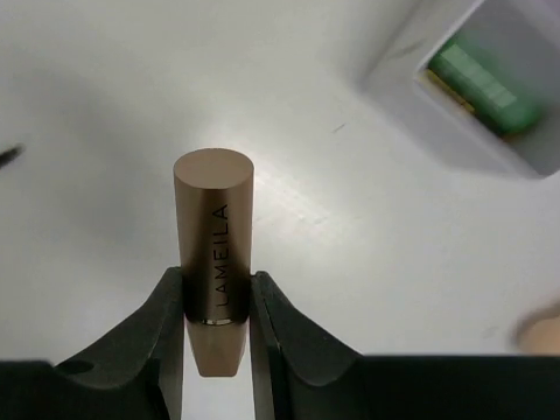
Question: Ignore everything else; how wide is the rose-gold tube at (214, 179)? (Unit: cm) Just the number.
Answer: 1.9

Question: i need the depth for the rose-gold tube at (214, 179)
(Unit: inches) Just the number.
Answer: 4.4

